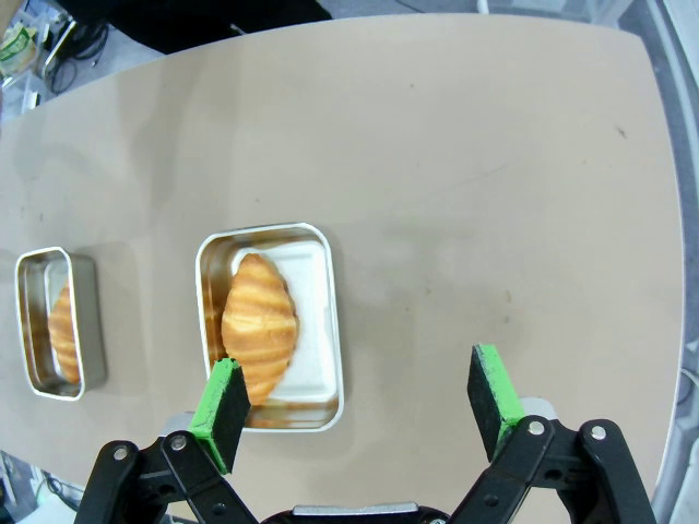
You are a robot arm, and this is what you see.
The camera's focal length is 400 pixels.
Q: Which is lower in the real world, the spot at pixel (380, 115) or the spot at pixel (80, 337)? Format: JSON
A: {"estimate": "spot at pixel (380, 115)"}
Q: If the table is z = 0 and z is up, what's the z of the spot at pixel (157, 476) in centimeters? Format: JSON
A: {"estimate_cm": 30.6}
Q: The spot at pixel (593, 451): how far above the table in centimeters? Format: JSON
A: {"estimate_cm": 29.9}
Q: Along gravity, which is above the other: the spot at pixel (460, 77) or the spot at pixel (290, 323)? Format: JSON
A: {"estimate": "spot at pixel (290, 323)"}
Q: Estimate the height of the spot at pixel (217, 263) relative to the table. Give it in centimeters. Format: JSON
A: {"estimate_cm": 2.9}
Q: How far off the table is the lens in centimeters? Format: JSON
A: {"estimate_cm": 38.0}
